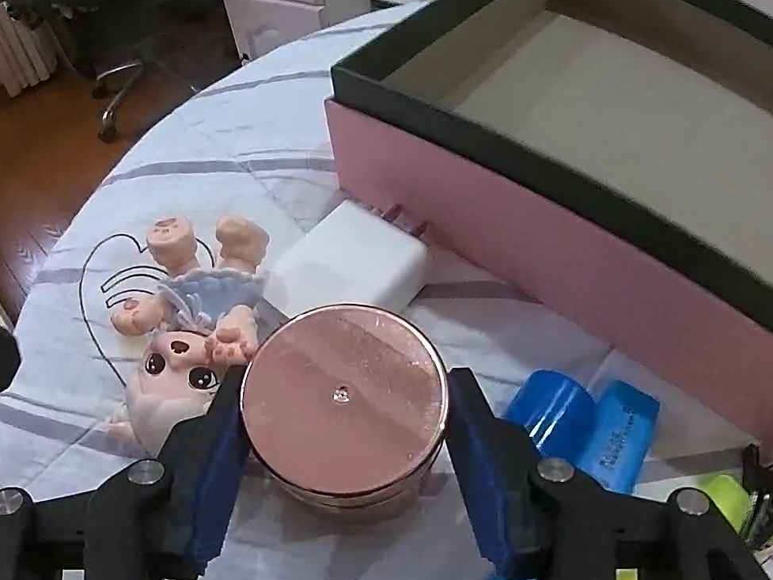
**Passing an item from the spot of the doll at pixel (x=198, y=321) to the spot of the shiny pink metal lid at pixel (x=344, y=396), which image direction does it move: right or left?**
right

**To slip past the doll at pixel (x=198, y=321) without contact, should the gripper travel along the left or right part of the frame?**
right

